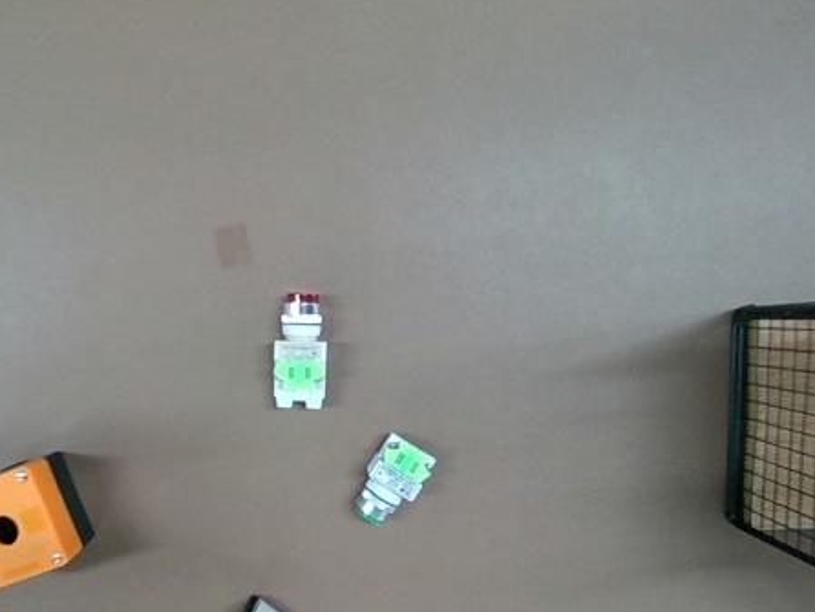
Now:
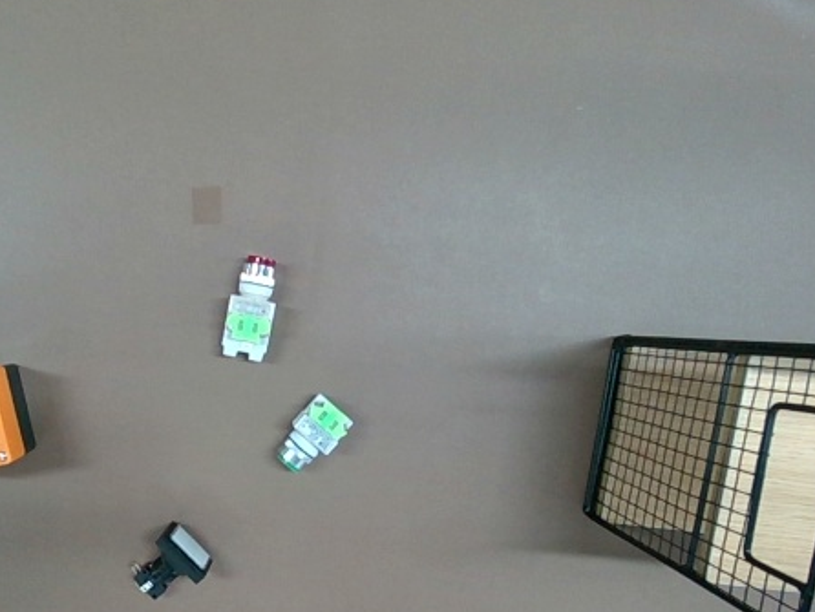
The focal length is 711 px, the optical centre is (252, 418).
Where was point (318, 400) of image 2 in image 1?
[392, 441]
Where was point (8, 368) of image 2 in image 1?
[51, 458]
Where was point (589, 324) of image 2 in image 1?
[698, 300]
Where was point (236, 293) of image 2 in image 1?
[281, 337]
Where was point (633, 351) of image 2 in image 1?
[760, 325]
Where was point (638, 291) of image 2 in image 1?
[754, 252]
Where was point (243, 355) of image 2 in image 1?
[300, 404]
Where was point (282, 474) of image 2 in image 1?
[364, 528]
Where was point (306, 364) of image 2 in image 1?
[371, 402]
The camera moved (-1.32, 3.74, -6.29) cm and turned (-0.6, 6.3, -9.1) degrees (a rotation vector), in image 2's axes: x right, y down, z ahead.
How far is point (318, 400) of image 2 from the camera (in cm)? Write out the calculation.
Match in image 1: (392, 441)
Lens distortion: small
With the camera's turn undone = (392, 441) rotated by (0.6, -6.3, 9.1) degrees = (308, 449)
Disparity in y = 449 - 400 = 49 px
Pixels from centre = 449 - 418 = 31 px
Depth = (focal length * move down - pixels from centre * move ahead) / disparity = (711 * 3.74 - 31 * (-6.29)) / 49 = (2659.14 - (-194.99)) / 49 = 2854.13 / 49 = 58.2 cm
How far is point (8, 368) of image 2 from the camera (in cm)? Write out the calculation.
Match in image 1: (51, 458)
Lens distortion: small
With the camera's turn undone = (51, 458) rotated by (0.6, -6.3, 9.1) degrees = (-40, 412)
Disparity in x = -40 - 8 = -48 px
Pixels from centre = -40 - 252 = -292 px
Depth = (focal length * move right - pixels from centre * move ahead) / disparity = (711 * (-1.32) - (-292) * (-6.29)) / (-48) = (-938.52 - 1836.68) / (-48) = -2775.2 / (-48) = 57.8 cm
